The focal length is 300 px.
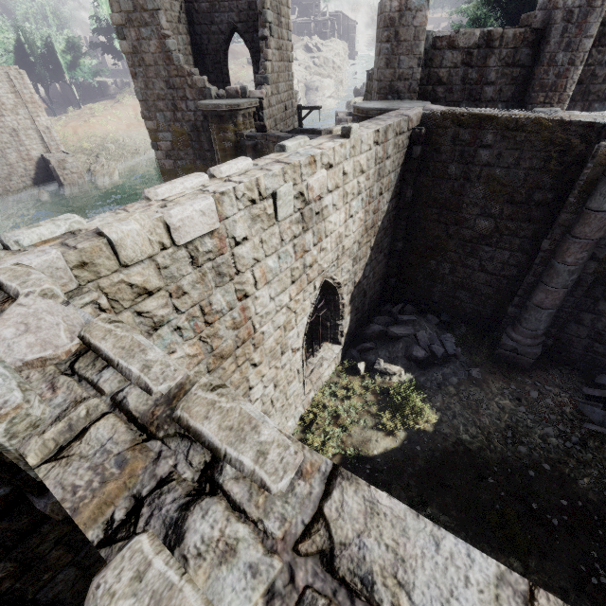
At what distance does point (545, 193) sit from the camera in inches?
288

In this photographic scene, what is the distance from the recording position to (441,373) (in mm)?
9195

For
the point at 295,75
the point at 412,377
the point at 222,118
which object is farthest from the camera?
the point at 295,75

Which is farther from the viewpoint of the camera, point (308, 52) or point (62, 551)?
point (308, 52)

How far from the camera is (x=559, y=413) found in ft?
26.9

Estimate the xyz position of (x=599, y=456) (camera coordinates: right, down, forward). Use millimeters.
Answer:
(7187, 3725, 7336)

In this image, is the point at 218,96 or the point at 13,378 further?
the point at 218,96

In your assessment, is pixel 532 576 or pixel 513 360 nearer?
pixel 532 576

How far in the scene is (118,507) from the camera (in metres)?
1.00

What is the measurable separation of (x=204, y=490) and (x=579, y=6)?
47.6 feet

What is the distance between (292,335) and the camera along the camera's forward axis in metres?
6.38

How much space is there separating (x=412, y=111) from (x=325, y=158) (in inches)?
161

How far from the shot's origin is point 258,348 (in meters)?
5.38

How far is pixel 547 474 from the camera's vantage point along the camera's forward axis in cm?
712

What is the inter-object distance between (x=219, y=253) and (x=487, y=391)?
28.5 ft

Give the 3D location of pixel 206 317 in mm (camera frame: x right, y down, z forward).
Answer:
(-1274, 195, 4016)

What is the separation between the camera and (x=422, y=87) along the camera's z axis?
34.0ft

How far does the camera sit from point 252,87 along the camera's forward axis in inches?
2223

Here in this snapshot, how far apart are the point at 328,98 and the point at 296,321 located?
71029mm

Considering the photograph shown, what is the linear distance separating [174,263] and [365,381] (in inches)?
285

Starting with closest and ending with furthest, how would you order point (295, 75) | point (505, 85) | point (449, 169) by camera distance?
point (449, 169) → point (505, 85) → point (295, 75)

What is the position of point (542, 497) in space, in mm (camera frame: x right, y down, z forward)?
(5357, 4360, 6789)

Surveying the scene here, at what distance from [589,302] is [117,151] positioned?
45.2 meters
